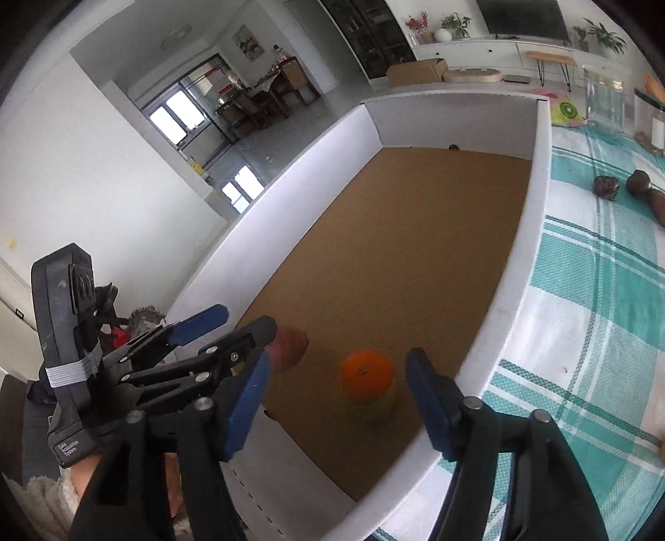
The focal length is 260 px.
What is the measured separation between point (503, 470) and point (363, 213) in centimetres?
31.7

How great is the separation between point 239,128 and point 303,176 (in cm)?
486.9

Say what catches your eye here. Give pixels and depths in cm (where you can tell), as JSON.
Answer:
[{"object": "sweet potato", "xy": [290, 347]}, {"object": "box", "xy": [511, 291], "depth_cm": 10.2}, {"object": "yellow fruit", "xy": [371, 409]}, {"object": "orange", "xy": [366, 373]}]

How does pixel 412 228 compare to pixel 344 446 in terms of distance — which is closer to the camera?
pixel 344 446

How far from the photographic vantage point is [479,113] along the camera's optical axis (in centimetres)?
24.5

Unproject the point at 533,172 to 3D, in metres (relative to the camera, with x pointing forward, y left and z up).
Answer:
(0.127, -0.138, 0.079)

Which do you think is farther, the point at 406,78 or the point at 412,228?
the point at 406,78

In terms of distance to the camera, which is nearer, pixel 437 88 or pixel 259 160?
pixel 437 88

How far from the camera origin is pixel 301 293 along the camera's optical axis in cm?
29.7

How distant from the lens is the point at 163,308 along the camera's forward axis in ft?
5.62

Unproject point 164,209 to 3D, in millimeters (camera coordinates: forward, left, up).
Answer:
(1466, 1229, 546)

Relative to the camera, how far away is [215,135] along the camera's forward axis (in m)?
4.02

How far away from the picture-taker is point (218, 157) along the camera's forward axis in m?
4.12

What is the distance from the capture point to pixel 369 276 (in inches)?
10.39

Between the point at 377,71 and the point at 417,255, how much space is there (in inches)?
132.84

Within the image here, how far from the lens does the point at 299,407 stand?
219 millimetres

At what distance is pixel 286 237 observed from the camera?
33.5 centimetres

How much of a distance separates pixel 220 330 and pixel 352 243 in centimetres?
20.0
